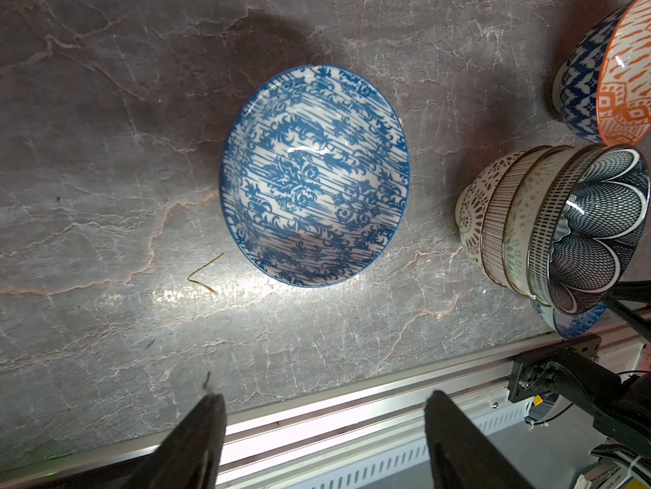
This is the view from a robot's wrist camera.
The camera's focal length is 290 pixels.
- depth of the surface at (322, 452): 0.301 meters
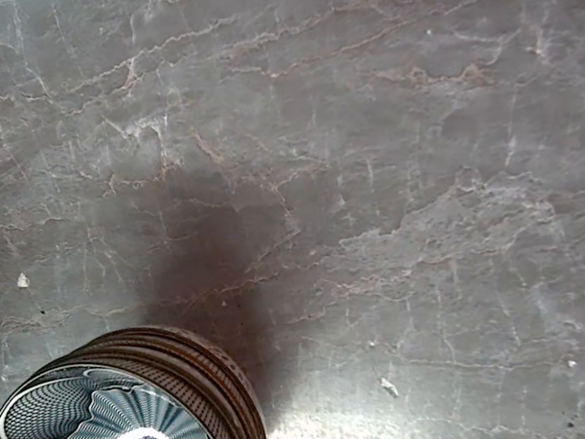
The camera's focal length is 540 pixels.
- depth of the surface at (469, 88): 0.271 meters
